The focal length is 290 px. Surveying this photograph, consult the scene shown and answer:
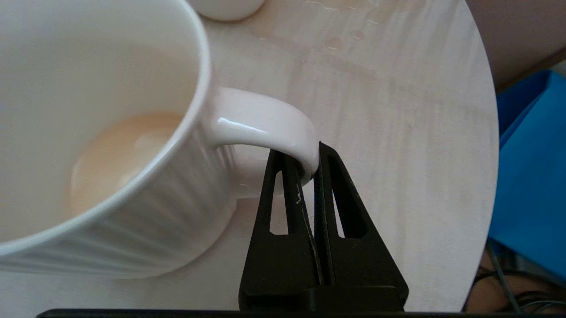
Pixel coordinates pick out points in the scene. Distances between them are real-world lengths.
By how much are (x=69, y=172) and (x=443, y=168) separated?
204mm

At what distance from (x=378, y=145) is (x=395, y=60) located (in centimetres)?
7.1

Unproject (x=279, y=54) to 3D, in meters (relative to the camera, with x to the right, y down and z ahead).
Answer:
(-0.003, -0.073, 0.196)

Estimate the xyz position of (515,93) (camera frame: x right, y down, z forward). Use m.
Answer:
(0.342, -0.099, 0.415)

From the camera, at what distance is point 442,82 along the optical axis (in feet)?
0.658

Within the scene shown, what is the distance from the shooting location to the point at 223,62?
18.8 cm

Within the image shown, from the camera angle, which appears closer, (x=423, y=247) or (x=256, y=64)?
(x=423, y=247)

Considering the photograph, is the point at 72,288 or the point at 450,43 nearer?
the point at 72,288

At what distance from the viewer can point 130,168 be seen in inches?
5.44

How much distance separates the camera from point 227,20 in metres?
0.200

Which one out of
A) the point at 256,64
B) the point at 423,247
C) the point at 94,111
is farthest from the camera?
the point at 256,64

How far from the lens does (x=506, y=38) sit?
0.429m

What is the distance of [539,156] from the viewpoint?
0.372m

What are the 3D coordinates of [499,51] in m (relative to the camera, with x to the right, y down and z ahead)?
(0.347, -0.175, 0.453)

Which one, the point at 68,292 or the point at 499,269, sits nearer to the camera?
the point at 68,292

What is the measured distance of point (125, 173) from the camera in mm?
138

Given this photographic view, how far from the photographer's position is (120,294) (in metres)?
0.137

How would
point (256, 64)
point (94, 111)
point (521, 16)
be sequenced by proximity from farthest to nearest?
point (521, 16), point (256, 64), point (94, 111)

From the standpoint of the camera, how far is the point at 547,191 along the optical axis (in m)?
0.382

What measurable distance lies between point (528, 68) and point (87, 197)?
61.3cm

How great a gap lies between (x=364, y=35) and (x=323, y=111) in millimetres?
74

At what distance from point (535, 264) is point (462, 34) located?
1.298ft
